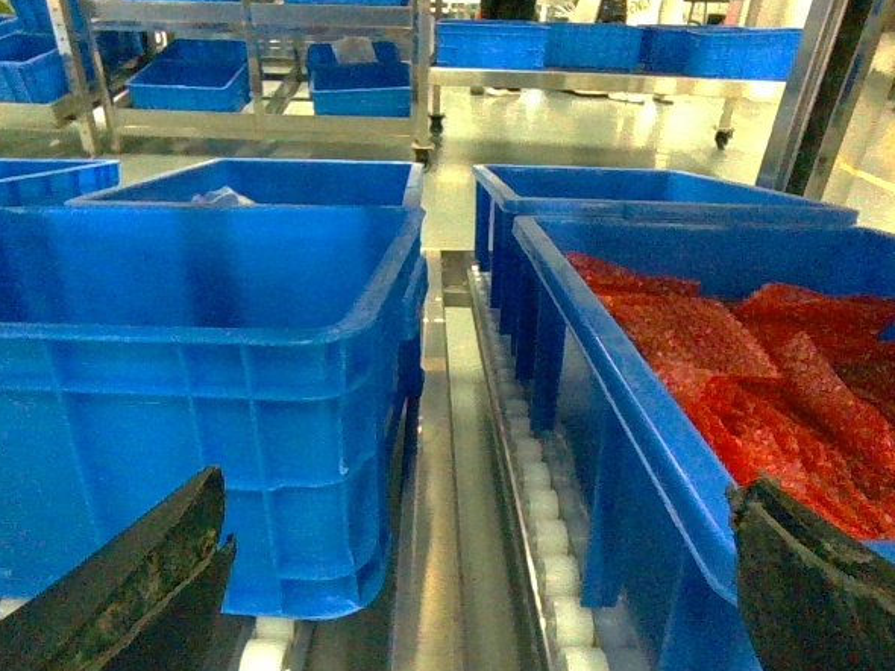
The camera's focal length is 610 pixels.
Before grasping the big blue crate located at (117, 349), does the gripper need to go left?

Yes.

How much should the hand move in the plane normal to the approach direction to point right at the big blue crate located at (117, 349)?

Left: 0.144 metres and down: 0.063 metres.

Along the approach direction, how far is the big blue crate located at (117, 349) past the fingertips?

Approx. 0.150 metres.

